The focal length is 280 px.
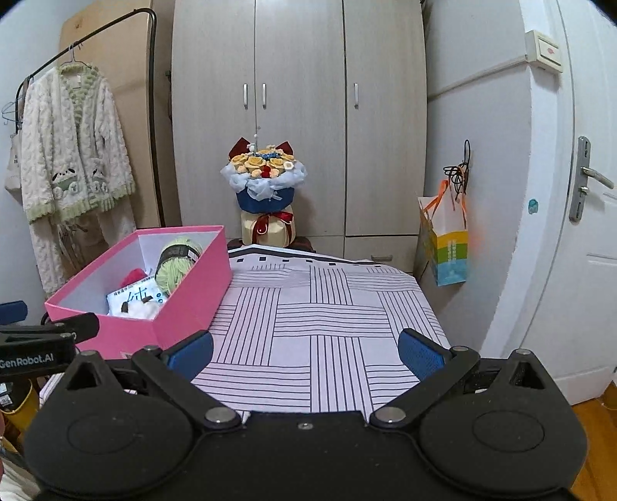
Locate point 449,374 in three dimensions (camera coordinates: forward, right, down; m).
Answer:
(0.074, 0.043, 0.032)

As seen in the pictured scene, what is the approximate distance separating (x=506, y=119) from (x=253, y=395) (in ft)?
2.666

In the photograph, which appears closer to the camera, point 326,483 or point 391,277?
point 326,483

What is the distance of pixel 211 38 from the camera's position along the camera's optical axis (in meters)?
0.838

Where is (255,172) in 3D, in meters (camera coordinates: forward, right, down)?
(0.850, -0.151, -0.298)

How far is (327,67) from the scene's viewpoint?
0.923 m

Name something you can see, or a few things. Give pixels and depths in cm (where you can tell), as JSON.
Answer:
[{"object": "paper bag", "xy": [447, 242], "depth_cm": 76.2}, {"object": "green yarn ball", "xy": [175, 262], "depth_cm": 40.2}, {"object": "white tissue pack", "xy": [131, 296]}, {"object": "striped bed cover", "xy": [327, 320], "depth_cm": 45.2}, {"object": "flower bouquet", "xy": [264, 180], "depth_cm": 84.9}, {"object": "grey wardrobe", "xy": [300, 115], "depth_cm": 101.1}]

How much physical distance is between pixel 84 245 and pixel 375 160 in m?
1.578

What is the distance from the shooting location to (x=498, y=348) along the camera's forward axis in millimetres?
684

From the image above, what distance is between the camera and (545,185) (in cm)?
47.9

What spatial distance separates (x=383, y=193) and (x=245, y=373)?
101.0 centimetres

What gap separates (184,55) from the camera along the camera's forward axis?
0.861m

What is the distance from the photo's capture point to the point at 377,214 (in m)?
1.197

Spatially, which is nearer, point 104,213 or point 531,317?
point 531,317

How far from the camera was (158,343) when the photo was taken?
273 millimetres

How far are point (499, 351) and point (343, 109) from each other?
1.019m

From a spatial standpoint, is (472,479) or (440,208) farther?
(440,208)

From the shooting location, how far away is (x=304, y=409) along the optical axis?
301 millimetres
